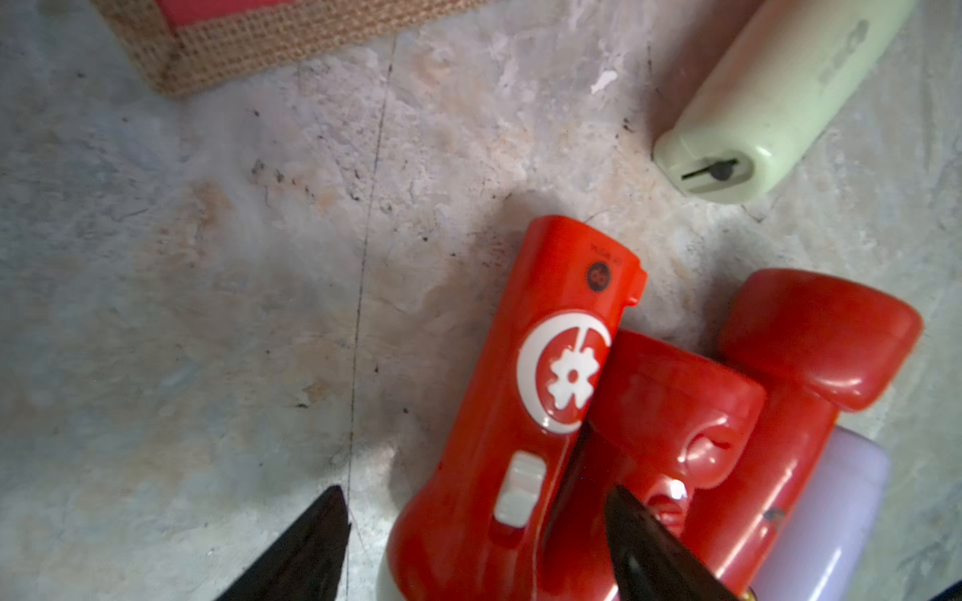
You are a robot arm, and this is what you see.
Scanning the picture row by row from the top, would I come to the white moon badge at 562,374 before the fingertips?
yes
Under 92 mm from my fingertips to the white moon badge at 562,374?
yes
